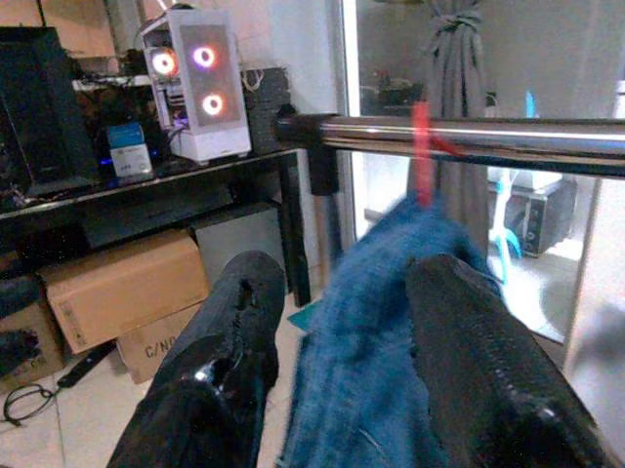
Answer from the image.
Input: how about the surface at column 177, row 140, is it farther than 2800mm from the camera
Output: No
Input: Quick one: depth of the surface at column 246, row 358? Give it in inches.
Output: About 2.6in
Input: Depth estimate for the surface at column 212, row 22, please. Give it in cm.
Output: About 108.1cm
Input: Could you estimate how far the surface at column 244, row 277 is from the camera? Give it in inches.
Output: About 3.3in
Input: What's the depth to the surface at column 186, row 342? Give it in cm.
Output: About 6.6cm
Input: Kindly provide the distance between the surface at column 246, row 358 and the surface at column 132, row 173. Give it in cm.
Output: About 124.2cm
